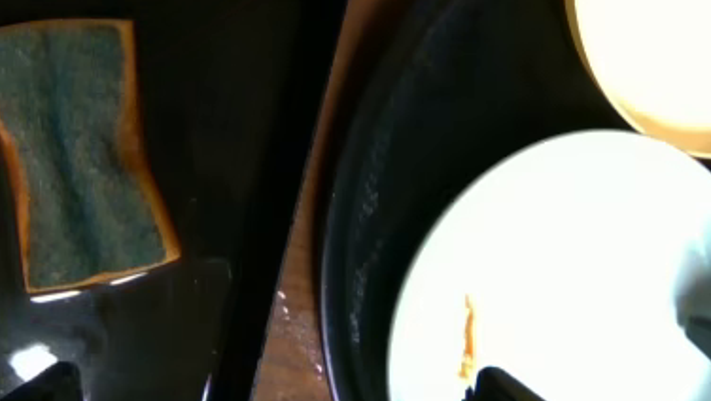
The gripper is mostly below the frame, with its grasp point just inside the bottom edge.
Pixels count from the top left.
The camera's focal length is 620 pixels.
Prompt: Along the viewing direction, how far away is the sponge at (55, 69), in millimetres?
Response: 202 mm

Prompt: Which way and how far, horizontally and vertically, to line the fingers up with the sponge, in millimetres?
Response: 72 mm left and 16 mm up

